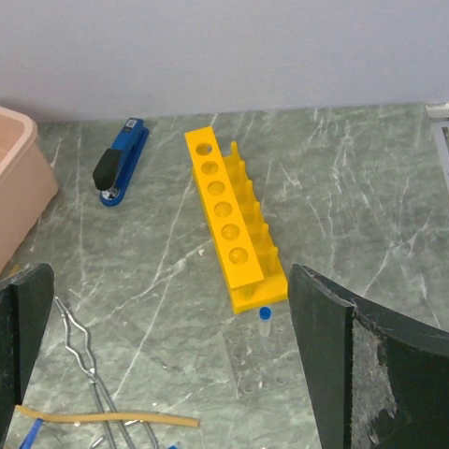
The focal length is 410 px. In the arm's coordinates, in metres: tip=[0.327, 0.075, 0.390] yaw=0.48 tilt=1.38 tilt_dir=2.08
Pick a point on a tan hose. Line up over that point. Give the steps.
Tan hose: pixel (153, 418)
Spot straight below the gripper: (228, 394)
Error right in the image ≈ -0.089 m
Error up in the image ≈ -0.027 m
Image right, in the arm's axes = (cos(yaw), sin(yaw)) = (cos(0.48), sin(0.48)) = (0.887, 0.462)
Image up, in the arm's axes = (-sin(yaw), cos(yaw)) = (-0.462, 0.887)
Move = error right × image right + error up × image up = -0.089 × (0.887, 0.462) + (-0.027) × (-0.462, 0.887) = (-0.066, -0.065) m
Goal = tip + move = (0.327, 0.075) + (-0.066, -0.065) = (0.261, 0.010) m
Length of the move = √((-0.066)² + (-0.065)²) = 0.093 m
Lined up before the move (within 0.02 m)? 0.093 ≥ 0.02, so no
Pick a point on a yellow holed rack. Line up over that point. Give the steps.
Yellow holed rack: pixel (248, 254)
Spot straight below the gripper: (228, 394)
Error right in the image ≈ 0.034 m
Error up in the image ≈ 0.136 m
Image right, in the arm's axes = (cos(yaw), sin(yaw)) = (cos(0.48), sin(0.48)) = (0.887, 0.462)
Image up, in the arm's axes = (-sin(yaw), cos(yaw)) = (-0.462, 0.887)
Move = error right × image right + error up × image up = 0.034 × (0.887, 0.462) + 0.136 × (-0.462, 0.887) = (-0.033, 0.136) m
Goal = tip + move = (0.327, 0.075) + (-0.033, 0.136) = (0.294, 0.211) m
Length of the move = √((-0.033)² + 0.136²) = 0.140 m
Lined up before the move (within 0.02 m)? 0.140 ≥ 0.02, so no
